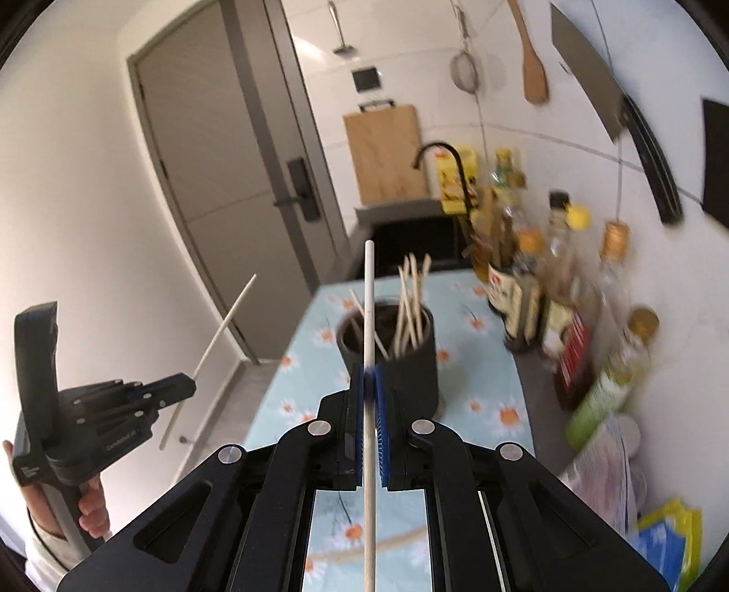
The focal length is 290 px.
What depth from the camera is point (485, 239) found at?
534mm

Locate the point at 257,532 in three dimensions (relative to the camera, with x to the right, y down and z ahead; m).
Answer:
(-0.022, 0.049, 0.041)

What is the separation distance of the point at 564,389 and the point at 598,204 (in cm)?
24.9

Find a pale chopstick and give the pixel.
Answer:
(369, 317)

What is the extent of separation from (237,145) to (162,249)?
0.708m

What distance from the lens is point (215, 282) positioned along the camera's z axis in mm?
1489

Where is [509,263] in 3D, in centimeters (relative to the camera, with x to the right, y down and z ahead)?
(24.3, -5.6, 44.0)

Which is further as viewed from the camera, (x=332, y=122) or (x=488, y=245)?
(x=332, y=122)

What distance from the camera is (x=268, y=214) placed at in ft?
3.937

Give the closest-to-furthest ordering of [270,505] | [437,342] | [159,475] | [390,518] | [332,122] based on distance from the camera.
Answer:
[270,505]
[390,518]
[437,342]
[332,122]
[159,475]

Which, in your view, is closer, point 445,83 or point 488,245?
point 488,245

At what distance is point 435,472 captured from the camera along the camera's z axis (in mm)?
60

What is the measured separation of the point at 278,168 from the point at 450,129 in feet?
2.260

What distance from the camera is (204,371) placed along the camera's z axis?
1.501m

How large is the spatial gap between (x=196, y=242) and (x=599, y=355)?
1.644 m

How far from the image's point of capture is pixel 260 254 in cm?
133.3

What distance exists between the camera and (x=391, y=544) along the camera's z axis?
23.0 centimetres

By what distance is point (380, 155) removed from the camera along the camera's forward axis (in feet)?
3.107
